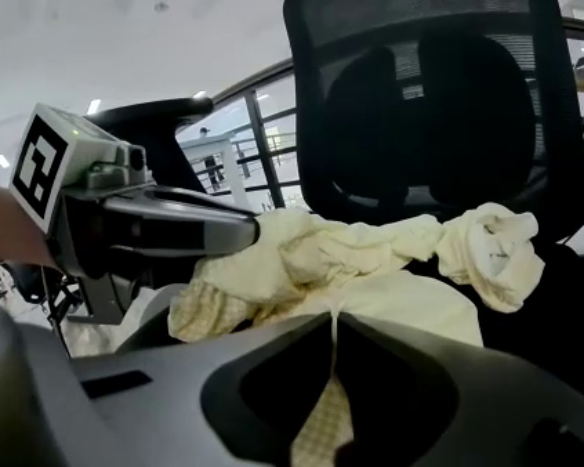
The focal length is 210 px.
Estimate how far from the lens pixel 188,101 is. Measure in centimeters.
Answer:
Approximately 26.3 cm.
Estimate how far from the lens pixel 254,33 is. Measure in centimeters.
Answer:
Approximately 368.4 cm.
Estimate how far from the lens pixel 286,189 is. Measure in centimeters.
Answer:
Approximately 118.4 cm.
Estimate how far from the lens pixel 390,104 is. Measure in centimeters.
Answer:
Approximately 25.6 cm.
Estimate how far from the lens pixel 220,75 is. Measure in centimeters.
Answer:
Approximately 366.8 cm.
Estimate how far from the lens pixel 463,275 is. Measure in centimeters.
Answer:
Approximately 17.4 cm.
